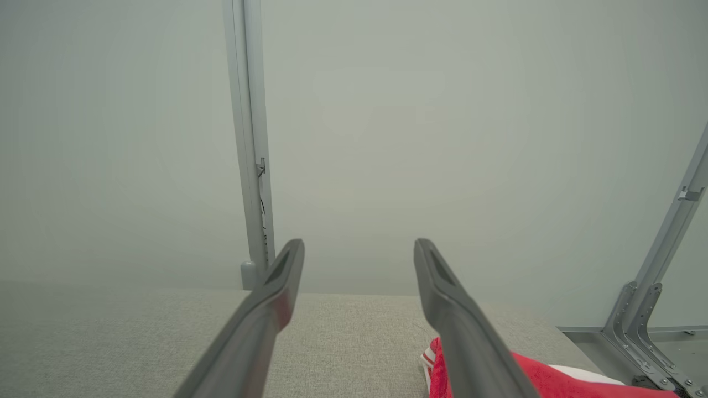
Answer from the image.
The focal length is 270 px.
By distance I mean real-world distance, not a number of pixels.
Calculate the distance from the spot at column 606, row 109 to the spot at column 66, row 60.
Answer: 112.7cm.
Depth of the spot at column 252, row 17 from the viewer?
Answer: 50.7cm.
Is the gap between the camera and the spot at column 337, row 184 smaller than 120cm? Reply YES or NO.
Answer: YES.
